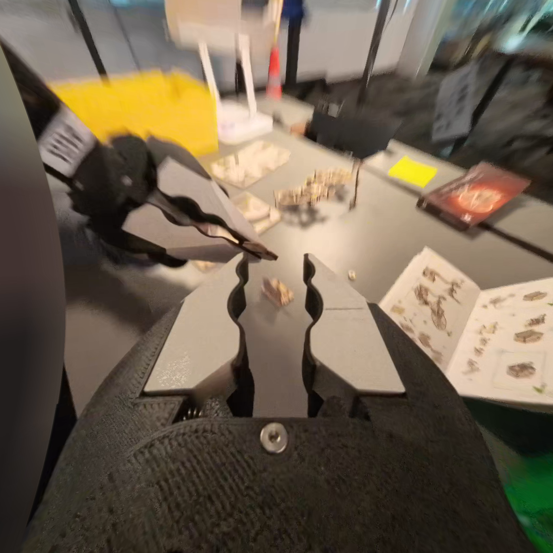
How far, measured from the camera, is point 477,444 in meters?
0.052

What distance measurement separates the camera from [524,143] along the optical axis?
7.310 ft

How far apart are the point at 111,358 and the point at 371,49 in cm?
89.7

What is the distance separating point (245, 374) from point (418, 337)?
7.36 inches

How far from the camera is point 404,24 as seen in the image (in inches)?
145.00

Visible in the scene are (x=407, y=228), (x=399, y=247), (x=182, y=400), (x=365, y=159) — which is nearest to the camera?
(x=182, y=400)

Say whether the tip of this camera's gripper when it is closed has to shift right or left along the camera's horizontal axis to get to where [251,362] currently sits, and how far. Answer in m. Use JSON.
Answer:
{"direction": "left", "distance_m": 0.026}

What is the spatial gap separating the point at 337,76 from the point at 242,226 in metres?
4.721

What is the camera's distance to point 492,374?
20.3 centimetres

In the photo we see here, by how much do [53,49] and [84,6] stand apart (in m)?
0.404

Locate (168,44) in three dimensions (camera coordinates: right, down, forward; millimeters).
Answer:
(-1017, -2190, 2187)

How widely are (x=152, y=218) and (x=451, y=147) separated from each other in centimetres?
296.0

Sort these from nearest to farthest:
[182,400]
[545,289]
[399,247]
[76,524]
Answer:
[76,524]
[182,400]
[545,289]
[399,247]

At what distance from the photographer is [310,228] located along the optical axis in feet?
1.249

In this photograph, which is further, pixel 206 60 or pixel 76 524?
pixel 206 60

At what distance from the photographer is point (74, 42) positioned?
1837 mm

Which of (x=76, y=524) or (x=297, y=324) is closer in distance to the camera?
(x=76, y=524)

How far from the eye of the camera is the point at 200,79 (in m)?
2.516

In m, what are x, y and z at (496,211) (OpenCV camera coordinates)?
(0.399, -0.118, 0.421)

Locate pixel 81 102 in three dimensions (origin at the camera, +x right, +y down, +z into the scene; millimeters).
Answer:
(-422, -375, 502)

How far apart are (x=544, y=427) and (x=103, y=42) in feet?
10.519

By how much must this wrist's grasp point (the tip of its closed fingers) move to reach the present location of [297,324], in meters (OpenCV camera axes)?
(0.025, 0.070, 0.118)

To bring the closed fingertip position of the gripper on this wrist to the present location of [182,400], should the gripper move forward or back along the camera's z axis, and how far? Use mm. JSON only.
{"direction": "back", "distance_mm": 92}

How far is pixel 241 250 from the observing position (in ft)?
0.513

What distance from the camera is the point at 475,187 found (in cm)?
43.2

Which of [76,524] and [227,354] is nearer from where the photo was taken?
[76,524]

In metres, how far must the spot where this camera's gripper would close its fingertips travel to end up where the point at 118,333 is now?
0.220
